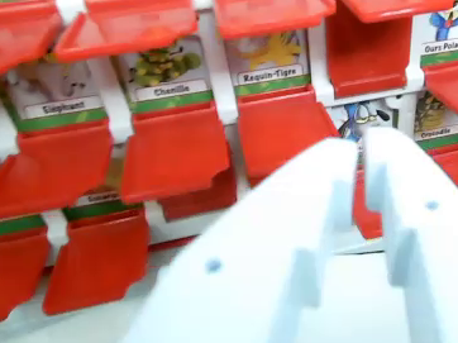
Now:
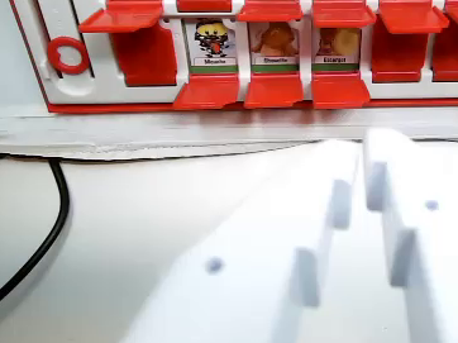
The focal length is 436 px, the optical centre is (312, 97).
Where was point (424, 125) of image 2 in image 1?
hidden
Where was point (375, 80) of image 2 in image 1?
[168, 217]
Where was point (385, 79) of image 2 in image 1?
[183, 213]
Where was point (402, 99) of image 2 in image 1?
hidden
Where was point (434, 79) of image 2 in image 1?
hidden
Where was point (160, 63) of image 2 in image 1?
out of view
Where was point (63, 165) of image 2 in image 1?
out of view
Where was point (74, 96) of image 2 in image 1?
out of view
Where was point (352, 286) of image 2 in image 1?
out of view
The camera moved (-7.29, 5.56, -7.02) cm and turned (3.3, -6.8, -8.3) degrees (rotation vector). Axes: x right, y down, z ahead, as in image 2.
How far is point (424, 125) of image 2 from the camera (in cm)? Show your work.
Match in image 1: hidden, so can't triangulate
Depth ≈ 24.8 cm
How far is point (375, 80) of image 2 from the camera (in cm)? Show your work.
Match in image 1: (168, 217)
Lens distortion: small
Without the rotation = (168, 217) rotated by (-3.3, 6.8, 8.3) degrees = (204, 222)
Shift in x = 204 - 375 = -171 px
Pixels from centre = 204 - 312 = -108 px
Depth = (focal length · move right - pixels from centre · move ahead) / shift = (436 · (-7.29) - (-108) · (-7.02)) / (-171) = (-3178.44 - 758.16) / (-171) = -3936.6 / (-171) = 23.0 cm
